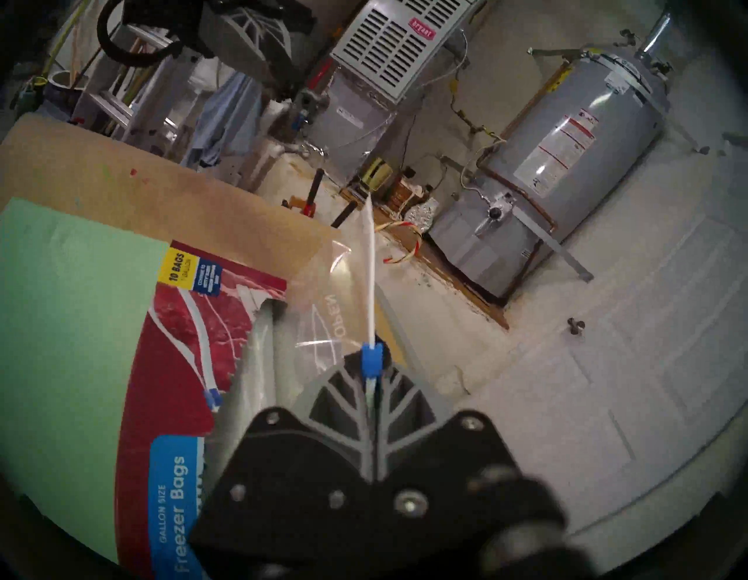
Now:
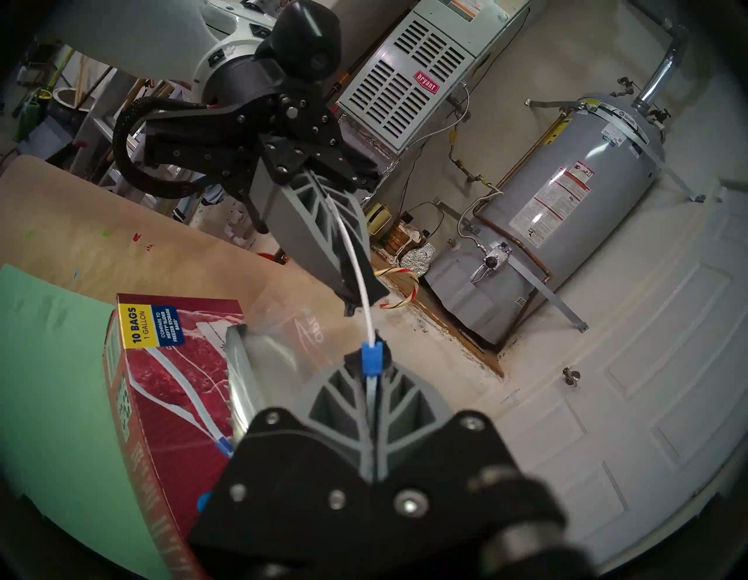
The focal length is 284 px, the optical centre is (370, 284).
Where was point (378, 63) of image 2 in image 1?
[371, 13]
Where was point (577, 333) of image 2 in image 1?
[583, 284]
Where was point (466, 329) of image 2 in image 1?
[471, 282]
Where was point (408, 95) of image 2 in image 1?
[404, 42]
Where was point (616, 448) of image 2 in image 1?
[621, 395]
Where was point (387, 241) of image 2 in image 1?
[390, 197]
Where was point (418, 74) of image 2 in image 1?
[413, 21]
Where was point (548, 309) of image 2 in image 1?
[554, 261]
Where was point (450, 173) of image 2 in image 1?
[452, 125]
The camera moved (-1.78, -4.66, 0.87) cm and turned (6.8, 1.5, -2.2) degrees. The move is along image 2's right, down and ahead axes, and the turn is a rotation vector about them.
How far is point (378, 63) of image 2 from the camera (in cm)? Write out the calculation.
In image 1: (371, 13)
Lens distortion: too large to triangulate
Depth ≈ 108.4 cm
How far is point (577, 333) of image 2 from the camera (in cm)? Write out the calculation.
In image 1: (583, 284)
Lens distortion: too large to triangulate
Depth ≈ 124.8 cm
